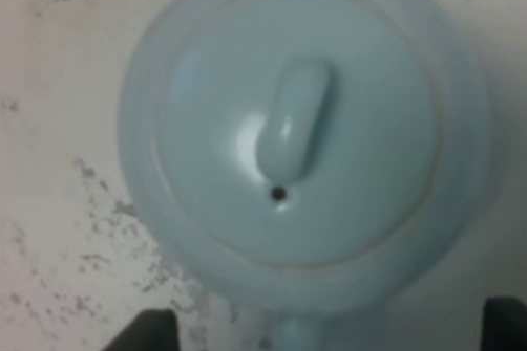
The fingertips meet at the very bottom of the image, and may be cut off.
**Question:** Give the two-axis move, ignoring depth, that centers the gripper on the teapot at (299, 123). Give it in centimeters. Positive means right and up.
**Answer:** -0.5, 4.5

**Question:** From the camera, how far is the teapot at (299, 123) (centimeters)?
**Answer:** 9.5

